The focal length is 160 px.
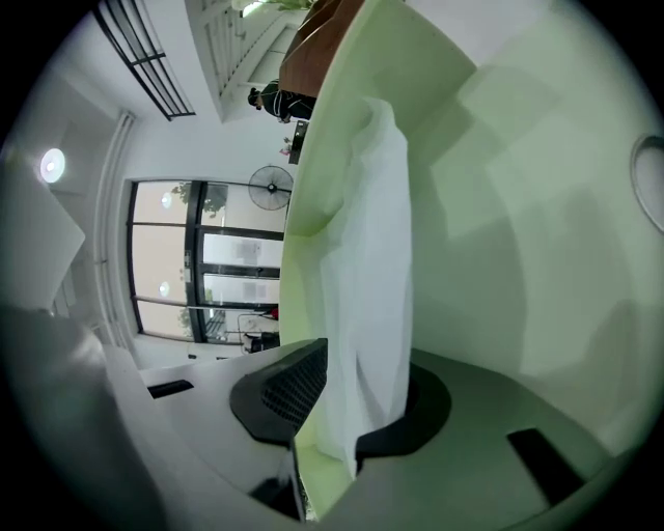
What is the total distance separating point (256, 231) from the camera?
2.873 metres

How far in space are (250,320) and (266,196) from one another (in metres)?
2.410

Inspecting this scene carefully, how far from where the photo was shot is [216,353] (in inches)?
102.68

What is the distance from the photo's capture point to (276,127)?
93.13 inches

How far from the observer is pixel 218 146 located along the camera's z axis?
2069 millimetres

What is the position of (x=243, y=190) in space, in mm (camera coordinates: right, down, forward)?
(-1917, -1467, 2651)

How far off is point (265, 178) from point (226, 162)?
92.3cm

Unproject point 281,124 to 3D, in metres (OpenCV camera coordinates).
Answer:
(-1.155, -2.758, 2.387)

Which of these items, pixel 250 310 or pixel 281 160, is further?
pixel 250 310

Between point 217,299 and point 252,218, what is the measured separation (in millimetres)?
1847

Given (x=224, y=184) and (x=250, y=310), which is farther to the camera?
(x=250, y=310)

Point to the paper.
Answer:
[367, 279]

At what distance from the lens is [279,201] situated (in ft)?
8.437

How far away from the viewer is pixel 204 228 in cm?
245.9

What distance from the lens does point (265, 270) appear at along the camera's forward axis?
305.8cm

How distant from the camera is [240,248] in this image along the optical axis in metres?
2.803

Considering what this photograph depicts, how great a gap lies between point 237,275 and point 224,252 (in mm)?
522

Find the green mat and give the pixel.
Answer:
(508, 206)
